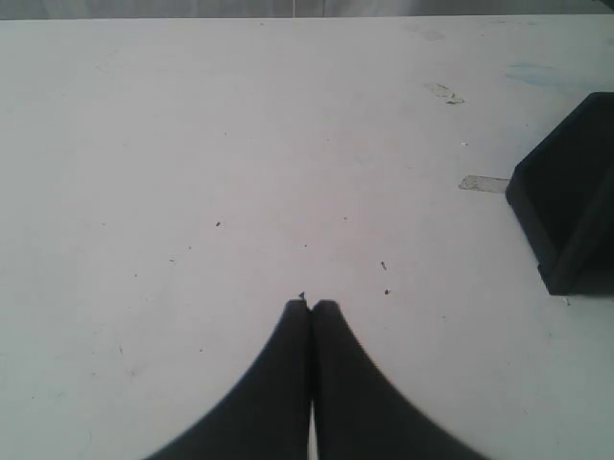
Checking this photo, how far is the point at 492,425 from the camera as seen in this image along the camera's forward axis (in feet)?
0.84

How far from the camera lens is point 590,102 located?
504 mm

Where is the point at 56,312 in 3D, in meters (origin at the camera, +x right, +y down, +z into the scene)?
(-0.160, 0.067, 0.307)

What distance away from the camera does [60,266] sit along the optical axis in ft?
1.11

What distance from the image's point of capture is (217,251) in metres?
0.35

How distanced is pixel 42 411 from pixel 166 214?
0.17m

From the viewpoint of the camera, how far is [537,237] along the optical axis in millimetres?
364

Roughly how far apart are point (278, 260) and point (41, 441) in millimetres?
176

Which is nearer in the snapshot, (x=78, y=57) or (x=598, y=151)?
(x=598, y=151)

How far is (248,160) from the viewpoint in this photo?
1.467 feet

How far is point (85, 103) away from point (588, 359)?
0.51 metres

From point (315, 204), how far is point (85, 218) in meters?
0.18

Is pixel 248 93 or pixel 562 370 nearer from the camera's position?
pixel 562 370

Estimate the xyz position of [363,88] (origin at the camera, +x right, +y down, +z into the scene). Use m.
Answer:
(0.069, -0.143, 0.564)

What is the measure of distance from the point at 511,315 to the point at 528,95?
341 mm

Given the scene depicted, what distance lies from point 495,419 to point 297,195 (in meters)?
0.22

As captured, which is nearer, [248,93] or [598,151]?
[598,151]

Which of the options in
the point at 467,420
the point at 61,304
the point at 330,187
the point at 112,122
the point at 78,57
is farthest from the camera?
the point at 78,57

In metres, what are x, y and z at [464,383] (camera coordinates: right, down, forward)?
(0.092, 0.101, 0.273)

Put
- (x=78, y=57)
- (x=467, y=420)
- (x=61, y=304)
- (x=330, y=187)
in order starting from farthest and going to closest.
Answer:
(x=78, y=57)
(x=330, y=187)
(x=61, y=304)
(x=467, y=420)

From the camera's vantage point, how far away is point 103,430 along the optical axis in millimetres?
247

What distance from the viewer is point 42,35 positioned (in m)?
0.64

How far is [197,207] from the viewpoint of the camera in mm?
393
